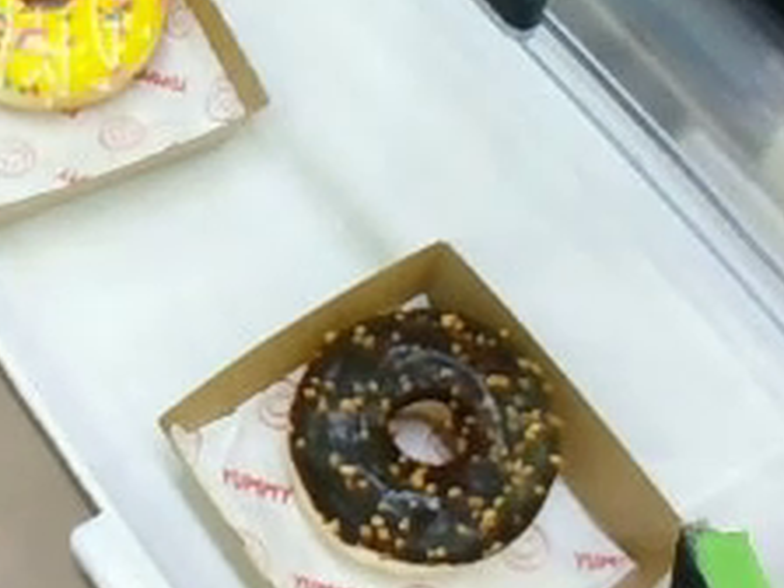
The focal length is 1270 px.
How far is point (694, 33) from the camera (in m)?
0.335
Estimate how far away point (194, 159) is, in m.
0.497
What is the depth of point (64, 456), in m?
0.411
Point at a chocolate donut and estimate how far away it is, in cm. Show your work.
Position in the image: (390, 505)
Endpoints: (292, 437), (558, 437)
Span in the image = 558 - 292 = 266 px
Physical span ~ 9.2 cm
Depth = focal length * physical span / span in the image = 1270 * 9.2 / 266 = 43.9 cm
